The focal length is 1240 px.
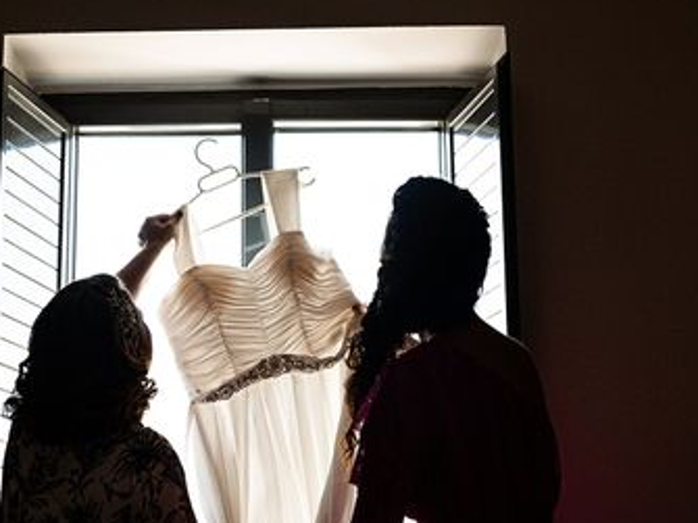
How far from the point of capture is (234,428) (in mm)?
2108

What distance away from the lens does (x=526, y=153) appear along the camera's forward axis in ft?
7.74

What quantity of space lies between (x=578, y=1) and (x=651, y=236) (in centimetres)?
48

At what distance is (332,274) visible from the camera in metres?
2.16

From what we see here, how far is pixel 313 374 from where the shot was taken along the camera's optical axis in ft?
7.00

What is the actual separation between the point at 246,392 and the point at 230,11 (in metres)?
0.77

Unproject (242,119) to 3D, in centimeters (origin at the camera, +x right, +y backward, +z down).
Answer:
(-23, -267, -31)

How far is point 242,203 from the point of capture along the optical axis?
8.47ft

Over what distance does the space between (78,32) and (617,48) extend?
3.41 ft

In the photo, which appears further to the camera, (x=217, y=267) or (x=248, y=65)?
(x=248, y=65)

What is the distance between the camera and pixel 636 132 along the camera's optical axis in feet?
7.79

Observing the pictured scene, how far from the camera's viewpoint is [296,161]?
8.87 feet

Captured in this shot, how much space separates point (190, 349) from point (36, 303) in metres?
0.42

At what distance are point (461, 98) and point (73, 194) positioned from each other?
0.86m

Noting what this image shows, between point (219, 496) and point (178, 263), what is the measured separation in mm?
434

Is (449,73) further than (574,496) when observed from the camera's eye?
Yes

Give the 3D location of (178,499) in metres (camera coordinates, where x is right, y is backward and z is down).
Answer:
(-0.25, -1.77, 0.34)

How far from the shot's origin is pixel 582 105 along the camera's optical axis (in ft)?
7.82

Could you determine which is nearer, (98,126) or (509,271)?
(509,271)

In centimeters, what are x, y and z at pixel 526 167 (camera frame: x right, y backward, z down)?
(33, -235, -18)

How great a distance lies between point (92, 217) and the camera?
269 cm
